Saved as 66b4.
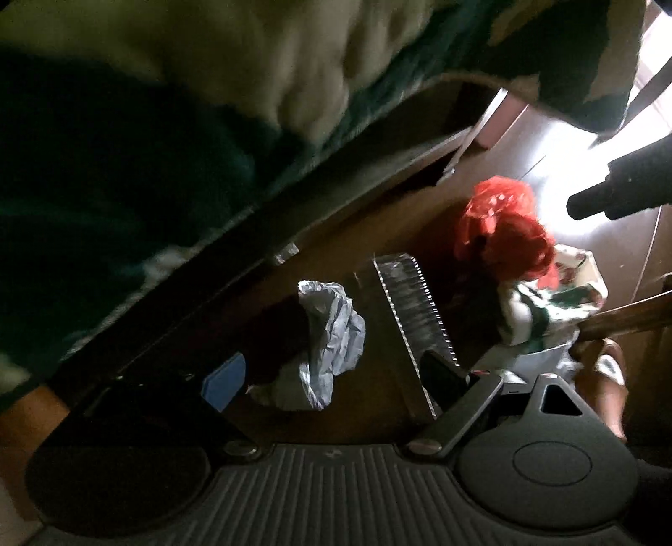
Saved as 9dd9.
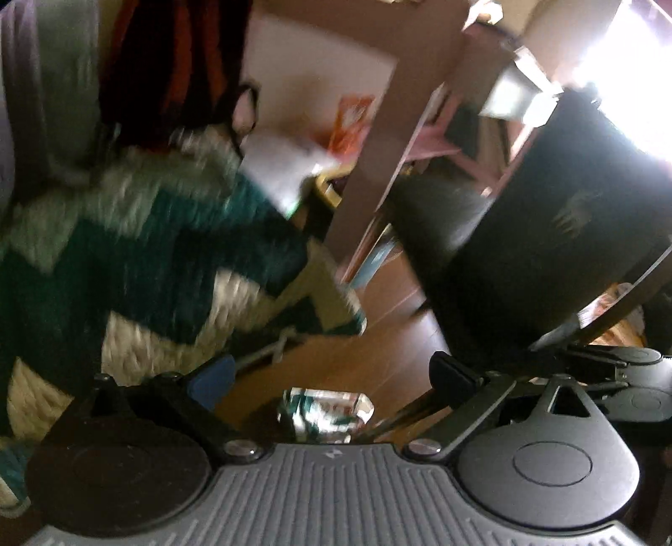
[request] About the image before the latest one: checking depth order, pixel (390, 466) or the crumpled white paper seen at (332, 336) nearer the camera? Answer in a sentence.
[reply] That's pixel (390, 466).
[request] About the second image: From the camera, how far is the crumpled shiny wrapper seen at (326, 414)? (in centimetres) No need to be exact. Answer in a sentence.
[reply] Its depth is about 67 cm.
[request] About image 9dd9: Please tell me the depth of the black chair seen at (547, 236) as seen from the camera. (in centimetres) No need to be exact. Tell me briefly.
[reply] About 32 cm from the camera.
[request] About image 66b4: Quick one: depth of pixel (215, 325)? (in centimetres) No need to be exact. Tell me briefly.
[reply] Roughly 30 cm from the viewpoint.
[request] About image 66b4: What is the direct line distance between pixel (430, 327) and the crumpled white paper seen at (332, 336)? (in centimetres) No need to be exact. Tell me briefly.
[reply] Somewhere around 9 cm.
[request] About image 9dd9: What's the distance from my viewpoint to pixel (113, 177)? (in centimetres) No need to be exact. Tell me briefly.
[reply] 42 cm from the camera.
